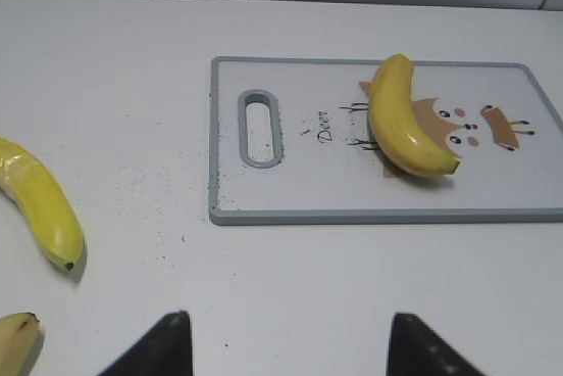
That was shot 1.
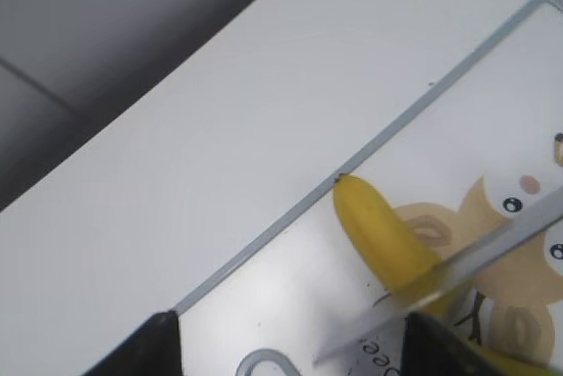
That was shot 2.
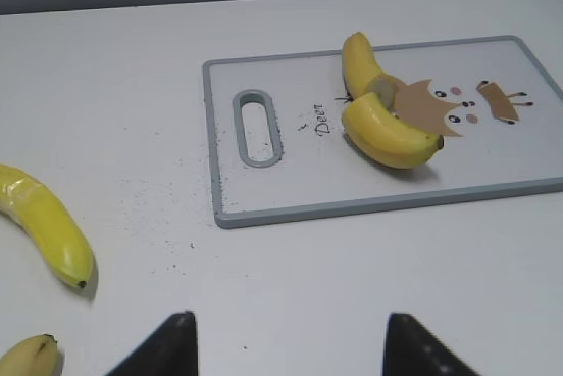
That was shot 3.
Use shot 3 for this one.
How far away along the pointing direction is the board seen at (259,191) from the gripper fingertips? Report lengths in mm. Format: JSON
{"result_mm": 307}
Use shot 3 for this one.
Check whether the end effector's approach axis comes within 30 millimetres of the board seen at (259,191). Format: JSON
{"result": false}
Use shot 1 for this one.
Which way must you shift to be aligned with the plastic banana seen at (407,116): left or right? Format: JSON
{"result": "right"}
